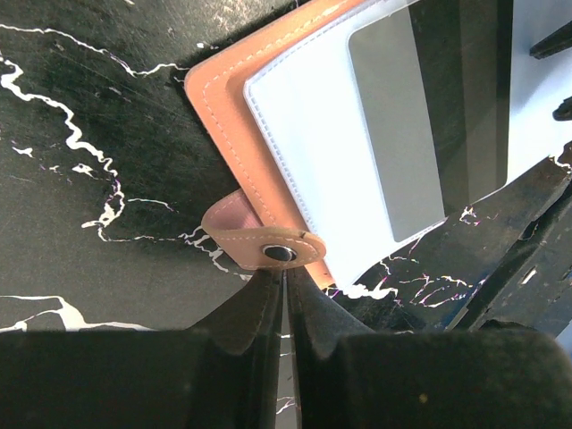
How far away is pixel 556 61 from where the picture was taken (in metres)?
0.138

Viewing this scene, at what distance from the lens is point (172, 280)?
0.136 metres

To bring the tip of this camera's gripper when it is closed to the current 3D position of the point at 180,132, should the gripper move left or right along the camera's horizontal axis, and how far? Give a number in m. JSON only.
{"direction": "left", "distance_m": 0.029}

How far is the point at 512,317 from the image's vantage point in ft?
0.896

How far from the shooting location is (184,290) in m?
0.140

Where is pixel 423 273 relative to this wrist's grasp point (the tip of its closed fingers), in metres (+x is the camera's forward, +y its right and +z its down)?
(0.045, 0.071, 0.011)

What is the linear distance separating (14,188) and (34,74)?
1.20 inches

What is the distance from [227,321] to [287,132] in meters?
0.056

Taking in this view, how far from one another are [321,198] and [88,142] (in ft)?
0.232

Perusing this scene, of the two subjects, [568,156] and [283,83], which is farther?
[568,156]

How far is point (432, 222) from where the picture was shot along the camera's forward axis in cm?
16.0

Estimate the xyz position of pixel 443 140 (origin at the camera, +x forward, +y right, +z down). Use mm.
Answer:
(138, 57, -26)

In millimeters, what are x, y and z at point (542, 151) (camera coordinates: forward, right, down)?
(162, 109, -27)

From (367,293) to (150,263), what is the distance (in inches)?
4.07

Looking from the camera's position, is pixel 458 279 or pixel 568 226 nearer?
pixel 458 279

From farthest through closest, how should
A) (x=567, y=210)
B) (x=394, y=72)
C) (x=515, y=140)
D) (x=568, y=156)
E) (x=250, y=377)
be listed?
(x=567, y=210), (x=568, y=156), (x=515, y=140), (x=394, y=72), (x=250, y=377)

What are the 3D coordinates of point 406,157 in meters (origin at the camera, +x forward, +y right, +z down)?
(0.135, 0.042, -0.020)

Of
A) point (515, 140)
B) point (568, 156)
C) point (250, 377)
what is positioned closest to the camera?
point (250, 377)

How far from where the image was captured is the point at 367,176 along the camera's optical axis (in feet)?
0.434

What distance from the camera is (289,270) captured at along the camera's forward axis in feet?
0.402

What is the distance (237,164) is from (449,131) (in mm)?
77

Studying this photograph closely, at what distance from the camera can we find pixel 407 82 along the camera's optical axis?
0.394ft

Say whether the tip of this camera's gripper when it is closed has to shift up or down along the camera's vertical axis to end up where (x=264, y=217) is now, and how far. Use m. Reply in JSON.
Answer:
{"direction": "up", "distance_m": 0.018}

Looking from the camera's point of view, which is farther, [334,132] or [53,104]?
[334,132]

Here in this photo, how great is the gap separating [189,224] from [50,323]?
5.6 cm

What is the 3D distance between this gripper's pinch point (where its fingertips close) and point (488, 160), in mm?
91

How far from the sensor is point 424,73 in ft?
0.396
